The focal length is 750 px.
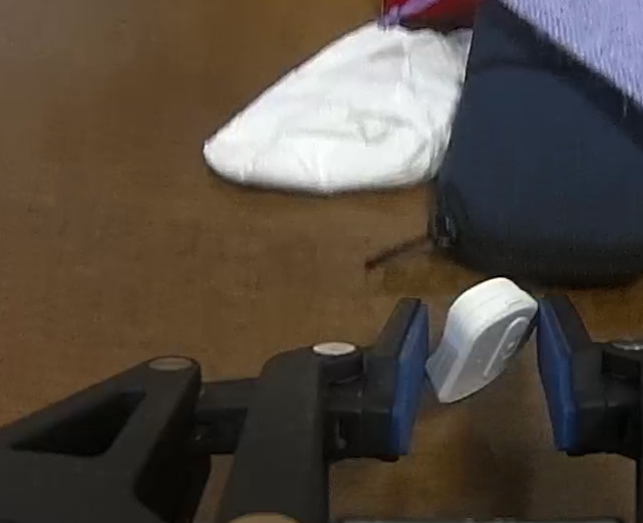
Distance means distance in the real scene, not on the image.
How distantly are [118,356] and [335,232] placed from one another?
0.256 feet

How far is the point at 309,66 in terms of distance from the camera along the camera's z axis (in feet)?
0.947

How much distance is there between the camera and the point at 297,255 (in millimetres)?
226

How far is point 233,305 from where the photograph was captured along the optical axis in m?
0.212

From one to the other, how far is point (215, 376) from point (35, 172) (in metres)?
0.114

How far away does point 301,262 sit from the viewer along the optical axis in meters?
0.224

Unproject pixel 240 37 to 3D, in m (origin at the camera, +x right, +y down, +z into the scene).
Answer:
(-0.039, -0.099, 0.327)

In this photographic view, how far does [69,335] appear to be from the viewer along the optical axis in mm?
203

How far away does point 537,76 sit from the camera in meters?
0.232

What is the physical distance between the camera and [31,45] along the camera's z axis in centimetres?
32.4

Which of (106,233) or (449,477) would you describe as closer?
(449,477)

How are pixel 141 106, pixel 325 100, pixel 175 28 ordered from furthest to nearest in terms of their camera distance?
pixel 175 28, pixel 141 106, pixel 325 100

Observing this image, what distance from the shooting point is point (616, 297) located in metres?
0.210

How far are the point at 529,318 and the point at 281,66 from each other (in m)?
0.196

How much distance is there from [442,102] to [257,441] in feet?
0.647

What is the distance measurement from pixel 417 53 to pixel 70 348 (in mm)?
174

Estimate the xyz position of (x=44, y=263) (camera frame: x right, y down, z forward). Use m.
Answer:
(-0.087, 0.003, 0.224)

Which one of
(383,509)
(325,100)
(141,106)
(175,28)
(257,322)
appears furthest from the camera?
(175,28)

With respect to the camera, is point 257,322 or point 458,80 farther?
point 458,80

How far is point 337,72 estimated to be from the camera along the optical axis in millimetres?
280

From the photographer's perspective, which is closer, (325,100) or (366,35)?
(325,100)

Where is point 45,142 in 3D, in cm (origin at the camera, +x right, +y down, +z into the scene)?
(-10.6, -4.1, 27.0)

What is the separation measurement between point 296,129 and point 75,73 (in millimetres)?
119
